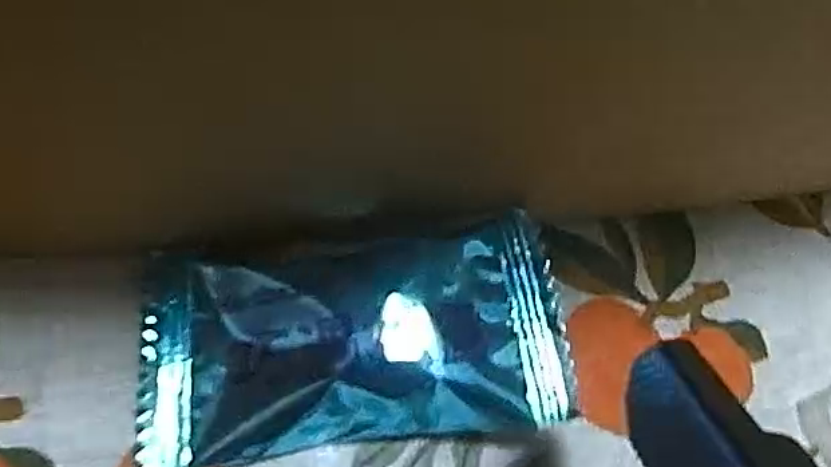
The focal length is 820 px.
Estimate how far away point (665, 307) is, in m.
0.150
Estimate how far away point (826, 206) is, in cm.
16.8
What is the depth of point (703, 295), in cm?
15.2
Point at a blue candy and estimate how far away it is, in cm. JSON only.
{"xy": [352, 359], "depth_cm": 12.5}
